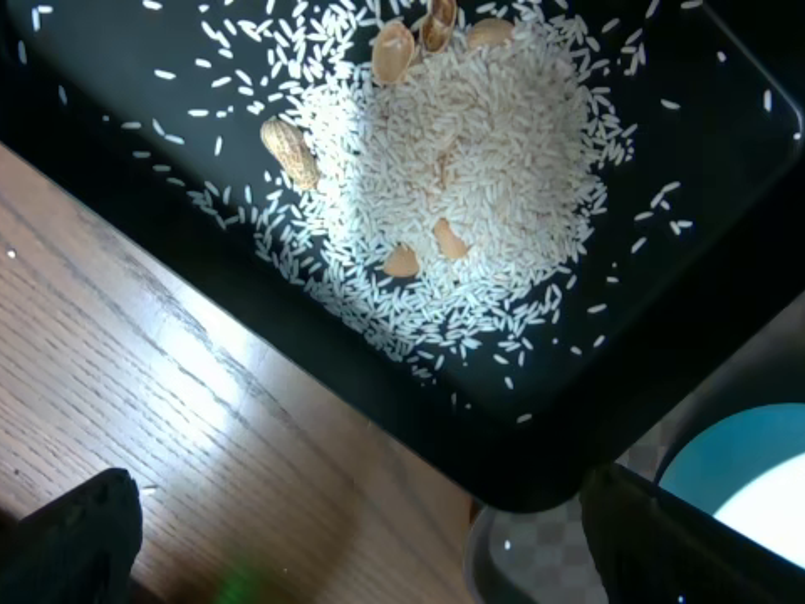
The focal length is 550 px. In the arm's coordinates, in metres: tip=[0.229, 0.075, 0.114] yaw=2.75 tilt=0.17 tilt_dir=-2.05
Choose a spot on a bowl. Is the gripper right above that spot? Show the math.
Bowl: pixel (799, 494)
Where the gripper would land: (351, 300)
Gap right in the picture ≈ 0.196 m
Gap up in the picture ≈ -0.086 m
Picture right, in the arm's axes = (cos(yaw), sin(yaw)) = (cos(2.75), sin(2.75)) = (-0.924, 0.382)
Picture up, in the arm's axes = (-sin(yaw), cos(yaw)) = (-0.382, -0.924)
Move = gap right × picture right + gap up × picture up = 0.196 × (-0.924, 0.382) + (-0.086) × (-0.382, -0.924) = (-0.148, 0.154) m
Goal = tip + move = (0.229, 0.075) + (-0.148, 0.154) = (0.081, 0.229) m
Distance to move = √((-0.148)² + 0.154²) = 0.214 m
Lined up (within 0.02 m)? 0.214 ≥ 0.02, so no
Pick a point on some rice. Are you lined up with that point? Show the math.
Rice: pixel (472, 187)
Where the gripper would land: (351, 300)
Gap right in the picture ≈ 0.043 m
Gap up in the picture ≈ 0.045 m
Picture right, in the arm's axes = (cos(yaw), sin(yaw)) = (cos(2.75), sin(2.75)) = (-0.924, 0.382)
Picture up, in the arm's axes = (-sin(yaw), cos(yaw)) = (-0.382, -0.924)
Move = gap right × picture right + gap up × picture up = 0.043 × (-0.924, 0.382) + 0.045 × (-0.382, -0.924) = (-0.057, -0.025) m
Goal = tip + move = (0.229, 0.075) + (-0.057, -0.025) = (0.172, 0.050) m
Distance to move = √((-0.057)² + (-0.025)²) = 0.062 m
Lined up (within 0.02 m)? 0.062 ≥ 0.02, so no
